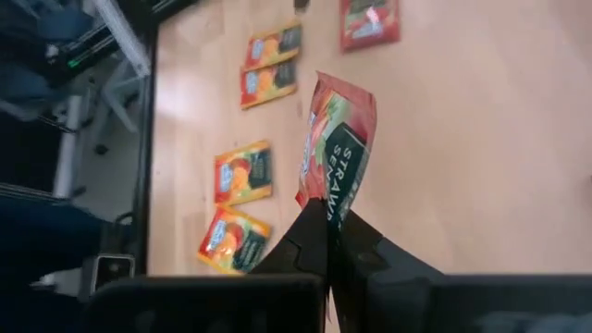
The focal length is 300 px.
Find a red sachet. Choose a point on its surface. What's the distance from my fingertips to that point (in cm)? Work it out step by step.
Where the fingertips would meet: pixel (325, 215), depth ≈ 10.9 cm
Red sachet: pixel (371, 27), depth ≈ 32.8 cm
Ahead = object depth - fingertip depth = 32.8 - 10.9 = 21.9 cm
Right of the fingertips ≈ 7.2 cm
Down from the fingertips ≈ -16.8 cm
Straight-line distance = sqrt(ahead^2 + right^2 + down^2) = sqrt(21.9^2 + 7.2^2 + (-16.8)^2) = 28.5 cm
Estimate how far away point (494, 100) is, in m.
0.253
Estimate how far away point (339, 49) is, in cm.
34.0
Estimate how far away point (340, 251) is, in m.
0.076
